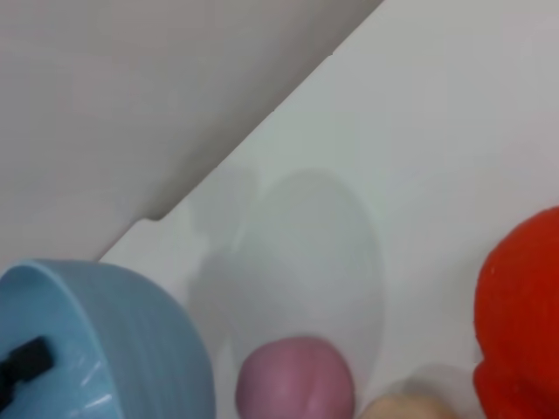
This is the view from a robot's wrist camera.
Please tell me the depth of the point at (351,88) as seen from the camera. 331mm
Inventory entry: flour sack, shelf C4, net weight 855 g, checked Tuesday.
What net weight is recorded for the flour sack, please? 855 g
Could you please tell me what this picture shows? It shows a close view of a white surface with a light blue container at the lower left, a rounded pink object and part of a beige one at the bottom, and a bright red object at the right edge.
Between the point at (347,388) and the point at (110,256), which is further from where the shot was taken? the point at (110,256)
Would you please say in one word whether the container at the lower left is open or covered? Open
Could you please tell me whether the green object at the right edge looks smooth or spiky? The object at the right edge is actually red, and it looks smooth.
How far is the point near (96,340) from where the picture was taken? 204mm
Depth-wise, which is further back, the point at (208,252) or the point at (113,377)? the point at (208,252)
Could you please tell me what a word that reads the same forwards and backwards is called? A palindrome
